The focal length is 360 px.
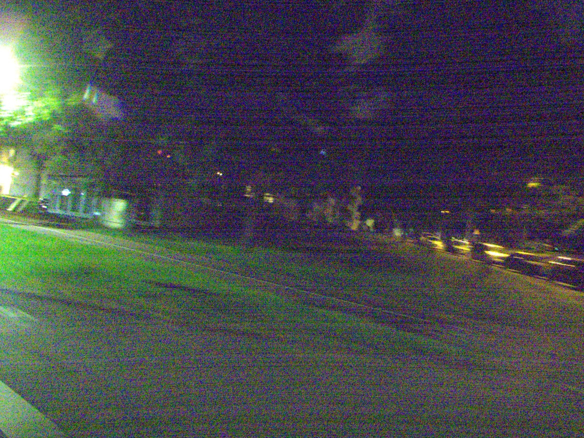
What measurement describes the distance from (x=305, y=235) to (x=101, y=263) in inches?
899

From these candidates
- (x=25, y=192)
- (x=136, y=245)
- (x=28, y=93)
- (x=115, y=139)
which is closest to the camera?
(x=136, y=245)

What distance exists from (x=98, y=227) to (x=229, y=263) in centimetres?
944

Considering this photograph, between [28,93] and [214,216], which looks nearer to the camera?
[28,93]

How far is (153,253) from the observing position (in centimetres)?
1240

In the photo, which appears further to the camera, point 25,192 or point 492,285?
point 25,192

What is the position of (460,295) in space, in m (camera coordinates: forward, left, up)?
(10.37, -4.99, -2.16)

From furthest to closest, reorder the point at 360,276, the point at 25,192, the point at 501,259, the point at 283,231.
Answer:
the point at 25,192
the point at 283,231
the point at 501,259
the point at 360,276

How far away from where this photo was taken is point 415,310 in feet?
26.6

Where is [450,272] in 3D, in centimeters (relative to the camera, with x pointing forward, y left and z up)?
(1604, -722, -237)

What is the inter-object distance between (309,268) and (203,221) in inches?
849

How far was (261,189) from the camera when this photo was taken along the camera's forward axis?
15572 mm

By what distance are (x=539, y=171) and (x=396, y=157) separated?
427cm

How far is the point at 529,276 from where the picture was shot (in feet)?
69.0

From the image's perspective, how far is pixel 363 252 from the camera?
22314 mm

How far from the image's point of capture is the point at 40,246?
8.76m

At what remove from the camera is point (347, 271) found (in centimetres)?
1323

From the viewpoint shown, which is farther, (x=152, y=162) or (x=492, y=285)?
(x=152, y=162)

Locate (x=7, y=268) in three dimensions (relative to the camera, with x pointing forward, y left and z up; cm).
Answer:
(648, 494, -84)

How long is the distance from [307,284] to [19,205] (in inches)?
1142

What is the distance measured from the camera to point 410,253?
985 inches

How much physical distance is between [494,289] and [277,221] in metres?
31.1

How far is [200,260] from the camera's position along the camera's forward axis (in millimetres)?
12032
